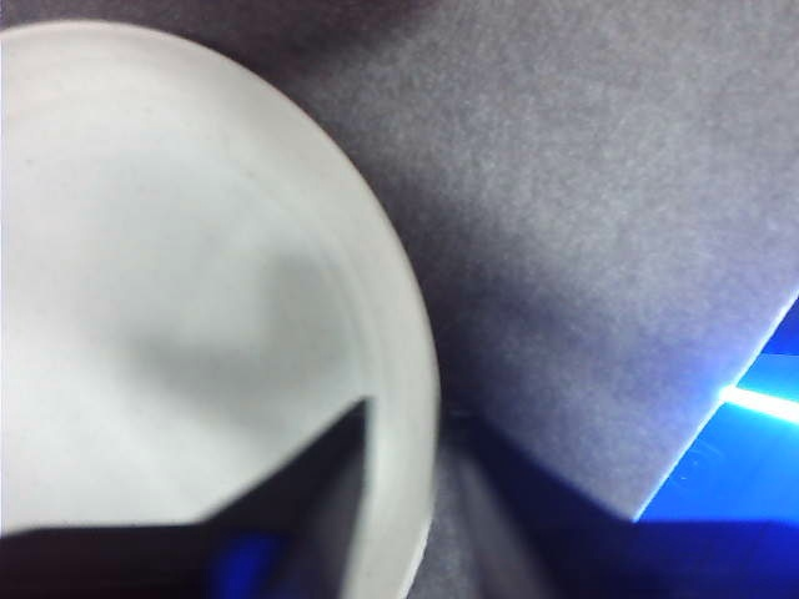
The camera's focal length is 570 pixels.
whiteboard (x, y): not visible
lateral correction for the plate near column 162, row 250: left
